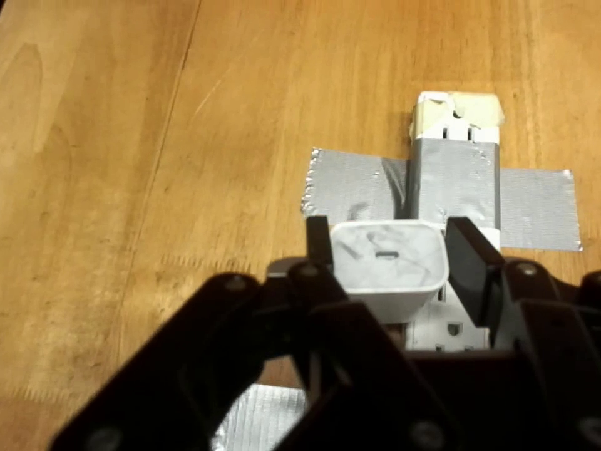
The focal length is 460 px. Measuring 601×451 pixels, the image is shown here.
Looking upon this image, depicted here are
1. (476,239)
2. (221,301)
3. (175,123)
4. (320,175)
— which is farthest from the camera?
(175,123)

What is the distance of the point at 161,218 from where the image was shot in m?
0.278

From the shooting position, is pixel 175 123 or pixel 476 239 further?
pixel 175 123

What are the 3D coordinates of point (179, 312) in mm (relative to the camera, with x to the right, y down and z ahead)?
(-28, 20, 106)

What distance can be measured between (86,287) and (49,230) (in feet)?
0.154

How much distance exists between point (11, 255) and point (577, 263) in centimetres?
32.3

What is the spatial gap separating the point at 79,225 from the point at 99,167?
3.9 cm

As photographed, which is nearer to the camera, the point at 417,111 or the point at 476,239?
the point at 476,239

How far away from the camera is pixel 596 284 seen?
119 millimetres

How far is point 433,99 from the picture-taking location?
250mm

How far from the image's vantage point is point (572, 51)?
0.923 feet

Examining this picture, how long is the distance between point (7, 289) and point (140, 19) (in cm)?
20.0

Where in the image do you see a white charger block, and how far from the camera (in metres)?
(390, 257), 0.160 metres

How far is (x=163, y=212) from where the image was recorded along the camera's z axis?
0.279 metres

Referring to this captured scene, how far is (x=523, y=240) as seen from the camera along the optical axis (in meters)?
0.247

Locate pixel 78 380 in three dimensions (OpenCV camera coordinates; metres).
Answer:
(-0.119, 0.084, 0.252)

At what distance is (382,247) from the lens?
16.2 centimetres

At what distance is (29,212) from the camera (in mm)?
290
